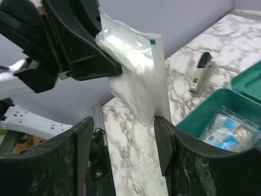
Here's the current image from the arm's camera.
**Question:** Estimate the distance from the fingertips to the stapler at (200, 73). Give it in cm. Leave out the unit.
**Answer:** 43.7

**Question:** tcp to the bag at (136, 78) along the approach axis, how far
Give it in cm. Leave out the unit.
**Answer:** 1.6

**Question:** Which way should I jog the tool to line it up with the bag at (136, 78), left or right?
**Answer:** right

